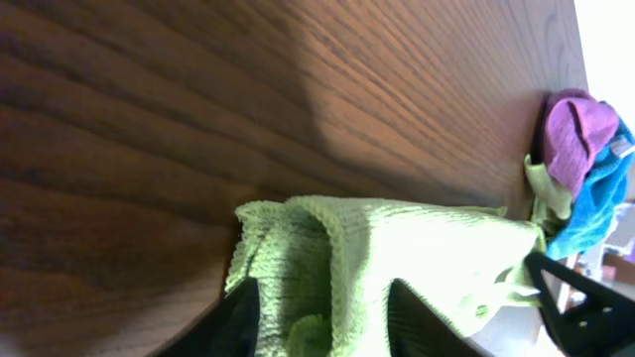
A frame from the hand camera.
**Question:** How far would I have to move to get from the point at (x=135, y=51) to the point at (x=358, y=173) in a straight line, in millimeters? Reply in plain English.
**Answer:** The point at (x=135, y=51) and the point at (x=358, y=173) are 102 mm apart.

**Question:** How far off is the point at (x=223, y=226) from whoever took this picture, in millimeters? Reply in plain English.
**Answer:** The point at (x=223, y=226) lies at roughly 106 mm from the camera.

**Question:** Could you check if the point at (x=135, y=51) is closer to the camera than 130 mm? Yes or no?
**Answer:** Yes

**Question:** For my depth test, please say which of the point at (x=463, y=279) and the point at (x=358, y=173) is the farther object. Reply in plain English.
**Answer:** Comparing how far the point at (x=463, y=279) and the point at (x=358, y=173) are from the camera, the farther is the point at (x=463, y=279).

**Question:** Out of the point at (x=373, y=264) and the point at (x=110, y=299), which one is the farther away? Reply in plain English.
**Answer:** Between the point at (x=373, y=264) and the point at (x=110, y=299), the object deeper in the scene is the point at (x=373, y=264).

